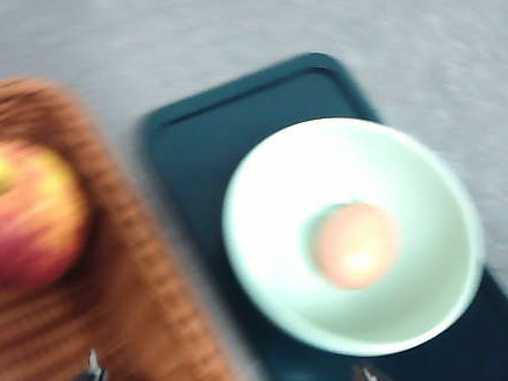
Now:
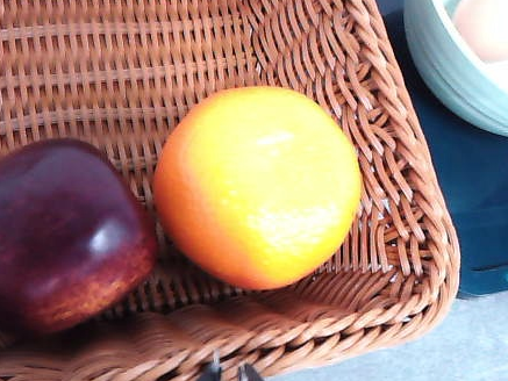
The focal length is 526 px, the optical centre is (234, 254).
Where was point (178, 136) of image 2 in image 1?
out of view
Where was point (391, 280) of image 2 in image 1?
out of view
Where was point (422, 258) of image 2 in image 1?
out of view
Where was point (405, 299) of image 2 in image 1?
out of view
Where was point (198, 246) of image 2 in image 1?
out of view
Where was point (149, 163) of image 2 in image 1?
out of view
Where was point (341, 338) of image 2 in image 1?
out of view
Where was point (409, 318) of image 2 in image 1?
out of view
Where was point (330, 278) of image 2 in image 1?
out of view
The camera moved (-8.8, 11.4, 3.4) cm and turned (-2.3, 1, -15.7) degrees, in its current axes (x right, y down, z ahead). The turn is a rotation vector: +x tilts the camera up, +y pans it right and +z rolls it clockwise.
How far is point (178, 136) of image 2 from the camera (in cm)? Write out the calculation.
Match in image 1: out of view, so can't triangulate
Depth by eye ≈ 19.0 cm
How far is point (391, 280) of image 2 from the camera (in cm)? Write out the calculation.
Match in image 1: out of view, so can't triangulate
Depth by eye ≈ 20.4 cm
